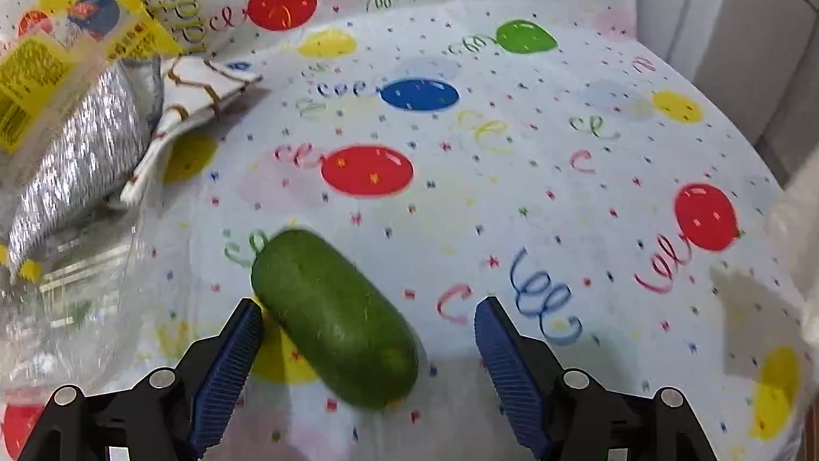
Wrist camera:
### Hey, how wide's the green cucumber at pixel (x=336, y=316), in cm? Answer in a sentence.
The green cucumber at pixel (x=336, y=316) is approximately 3 cm in width.

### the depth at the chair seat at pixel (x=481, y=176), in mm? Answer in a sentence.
Looking through the camera, the chair seat at pixel (x=481, y=176) is about 160 mm away.

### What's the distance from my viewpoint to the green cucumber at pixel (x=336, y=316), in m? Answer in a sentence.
From the lens, the green cucumber at pixel (x=336, y=316) is about 0.10 m away.

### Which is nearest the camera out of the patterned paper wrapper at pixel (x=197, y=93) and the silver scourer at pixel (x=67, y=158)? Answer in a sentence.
Looking at the patterned paper wrapper at pixel (x=197, y=93) and the silver scourer at pixel (x=67, y=158), what sits nearer the lens is the silver scourer.

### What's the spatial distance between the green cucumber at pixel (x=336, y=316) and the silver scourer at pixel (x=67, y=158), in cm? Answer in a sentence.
Going straight from the green cucumber at pixel (x=336, y=316) to the silver scourer at pixel (x=67, y=158) covers 14 cm.

